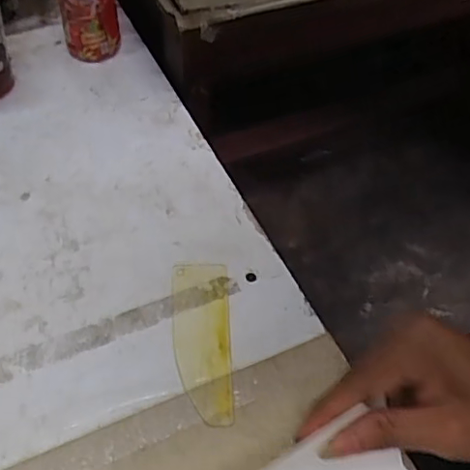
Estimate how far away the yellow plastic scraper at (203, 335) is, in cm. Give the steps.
Edges: (200, 263), (208, 425)
True size ≈ 11.3 cm
Apparent size = √((208 - 200)² + (425 - 263)²) = 162 px
Focal length ≈ 550 px
Distance from the camera = focal length · true size / apparent size = 550 · 11.3 / 162 = 38.4 cm
